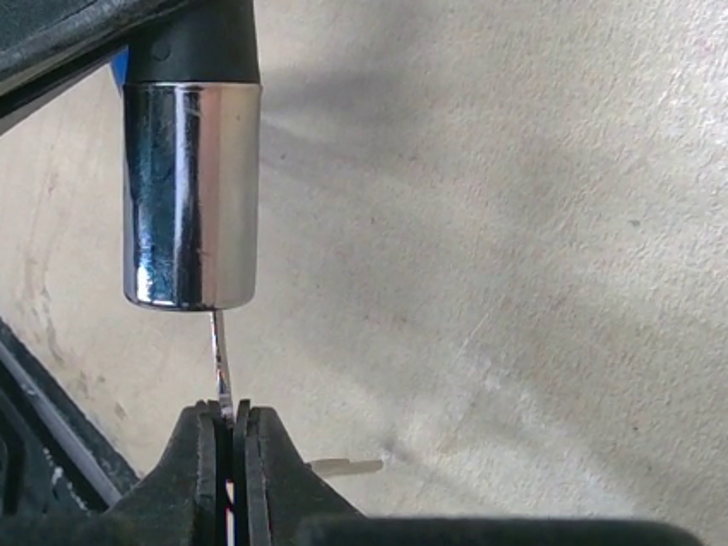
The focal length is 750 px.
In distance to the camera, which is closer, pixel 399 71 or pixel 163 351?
pixel 399 71

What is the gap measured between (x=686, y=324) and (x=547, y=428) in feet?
0.12

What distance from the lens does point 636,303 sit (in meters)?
0.15

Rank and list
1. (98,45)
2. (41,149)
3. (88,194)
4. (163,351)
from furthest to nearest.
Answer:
(41,149), (88,194), (163,351), (98,45)

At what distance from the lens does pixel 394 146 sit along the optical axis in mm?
188

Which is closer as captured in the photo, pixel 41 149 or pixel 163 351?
pixel 163 351

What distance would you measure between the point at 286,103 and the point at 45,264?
0.628 ft

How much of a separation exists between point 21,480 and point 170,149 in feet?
1.04

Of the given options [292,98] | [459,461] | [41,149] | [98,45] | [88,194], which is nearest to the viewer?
[98,45]

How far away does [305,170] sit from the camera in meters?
0.21

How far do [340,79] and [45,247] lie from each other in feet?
0.69

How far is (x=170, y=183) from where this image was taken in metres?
0.12

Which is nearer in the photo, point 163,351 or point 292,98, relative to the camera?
point 292,98

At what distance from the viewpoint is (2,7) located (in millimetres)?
107

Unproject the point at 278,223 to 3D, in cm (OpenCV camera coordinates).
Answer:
(-2.6, -1.5, 22.0)

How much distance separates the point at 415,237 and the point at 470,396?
0.130 feet

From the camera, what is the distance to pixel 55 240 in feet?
1.10

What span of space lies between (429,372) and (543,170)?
5.5cm

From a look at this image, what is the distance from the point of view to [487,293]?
0.562 ft

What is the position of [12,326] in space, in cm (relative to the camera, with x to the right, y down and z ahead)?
(-19.1, 2.9, 38.0)

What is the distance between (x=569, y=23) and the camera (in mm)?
155

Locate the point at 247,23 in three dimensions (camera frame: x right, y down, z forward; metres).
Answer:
(-0.020, -0.042, 0.124)

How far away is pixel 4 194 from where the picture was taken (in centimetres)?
38.3
